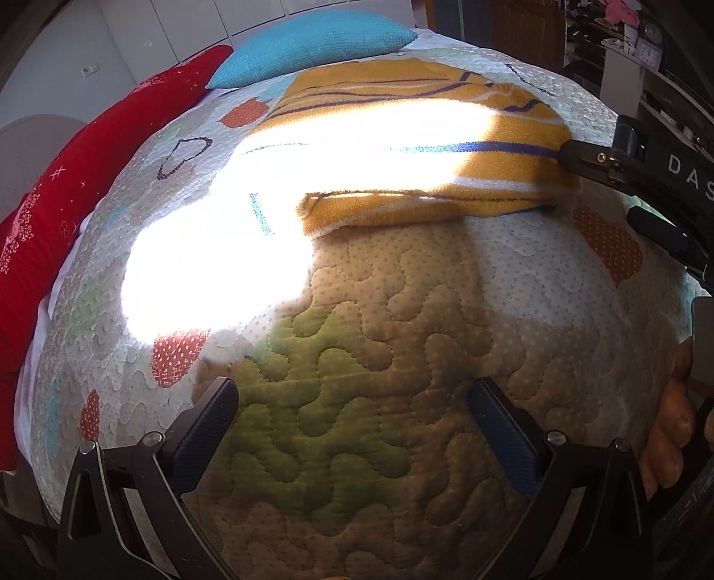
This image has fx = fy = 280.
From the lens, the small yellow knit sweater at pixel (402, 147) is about 11.0 centimeters away.
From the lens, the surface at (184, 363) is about 13.1 centimeters away.
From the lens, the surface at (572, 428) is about 8.0 centimeters away.
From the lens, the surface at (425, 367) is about 10.8 centimeters away.
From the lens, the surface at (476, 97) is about 12.1 centimeters away.
